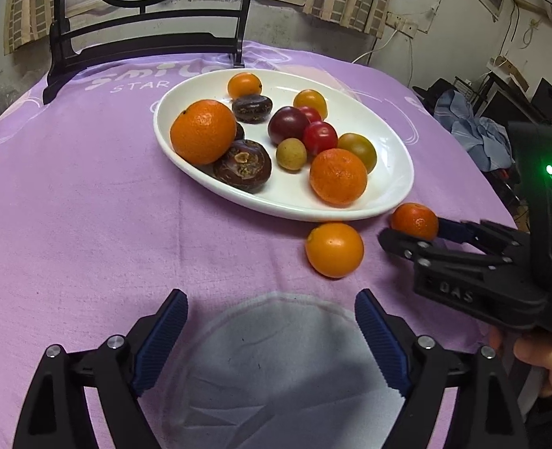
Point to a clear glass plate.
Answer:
(274, 384)

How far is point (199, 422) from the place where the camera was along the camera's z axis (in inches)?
3.48

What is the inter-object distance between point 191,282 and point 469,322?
23.2cm

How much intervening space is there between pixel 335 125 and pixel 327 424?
29.2 cm

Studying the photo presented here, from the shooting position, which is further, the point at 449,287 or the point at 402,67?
the point at 402,67

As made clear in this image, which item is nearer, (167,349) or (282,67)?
(167,349)

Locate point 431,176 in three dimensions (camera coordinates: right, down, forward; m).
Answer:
(0.200, -0.062, 0.262)

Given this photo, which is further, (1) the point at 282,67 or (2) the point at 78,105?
(1) the point at 282,67

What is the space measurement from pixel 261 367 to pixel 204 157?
128mm

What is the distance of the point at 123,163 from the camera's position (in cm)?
17.4

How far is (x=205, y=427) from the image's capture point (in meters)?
0.088

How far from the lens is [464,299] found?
0.095 metres

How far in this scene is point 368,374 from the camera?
121 millimetres

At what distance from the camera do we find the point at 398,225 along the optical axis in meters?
0.182

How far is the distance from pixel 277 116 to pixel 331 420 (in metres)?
0.227

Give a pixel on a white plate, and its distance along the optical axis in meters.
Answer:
[389,202], 0.164 meters

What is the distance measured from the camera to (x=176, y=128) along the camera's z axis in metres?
0.134

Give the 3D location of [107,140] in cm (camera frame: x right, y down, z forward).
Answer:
(-16.6, -8.4, 18.7)

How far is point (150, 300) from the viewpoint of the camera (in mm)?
121
